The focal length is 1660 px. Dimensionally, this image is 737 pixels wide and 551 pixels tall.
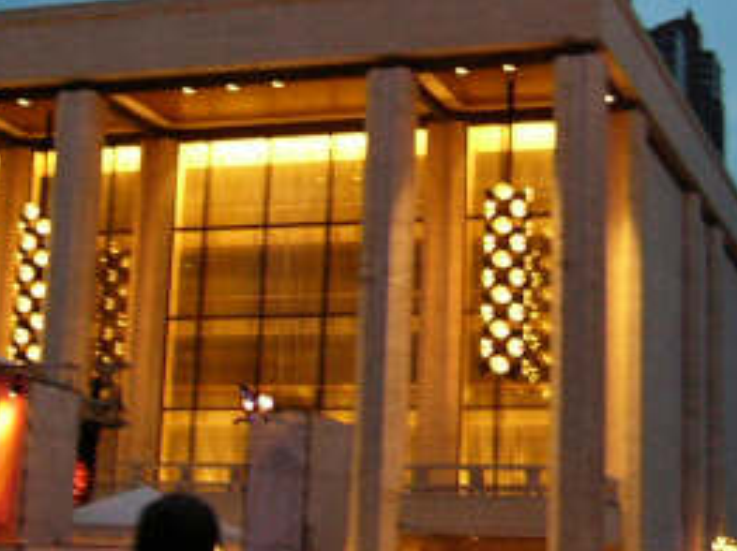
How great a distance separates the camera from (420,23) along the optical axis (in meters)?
38.0

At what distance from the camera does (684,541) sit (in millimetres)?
43932

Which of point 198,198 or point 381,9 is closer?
point 381,9

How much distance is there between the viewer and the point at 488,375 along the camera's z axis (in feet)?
138

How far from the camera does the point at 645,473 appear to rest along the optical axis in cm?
4047

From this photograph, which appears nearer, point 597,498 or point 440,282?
point 597,498

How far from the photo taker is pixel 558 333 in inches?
1404

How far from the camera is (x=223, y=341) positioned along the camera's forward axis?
1771 inches

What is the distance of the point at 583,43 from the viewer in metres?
36.9

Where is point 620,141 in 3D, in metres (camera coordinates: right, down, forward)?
(6.29, -3.34, 41.42)

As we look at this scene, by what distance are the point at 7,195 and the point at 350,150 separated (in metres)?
9.80

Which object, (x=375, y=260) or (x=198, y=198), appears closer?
(x=375, y=260)

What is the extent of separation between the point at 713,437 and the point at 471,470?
11320 mm

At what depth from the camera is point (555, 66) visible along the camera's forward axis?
37.2m

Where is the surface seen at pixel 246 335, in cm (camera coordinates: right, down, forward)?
(-328, 162, 4482)

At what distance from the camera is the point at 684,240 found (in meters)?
46.8

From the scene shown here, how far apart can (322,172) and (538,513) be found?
1283 cm

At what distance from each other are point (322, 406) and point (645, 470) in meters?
8.89

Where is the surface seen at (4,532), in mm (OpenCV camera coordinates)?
(-7133, 5031, 32884)

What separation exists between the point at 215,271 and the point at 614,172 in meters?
11.4

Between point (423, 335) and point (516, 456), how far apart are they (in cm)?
385
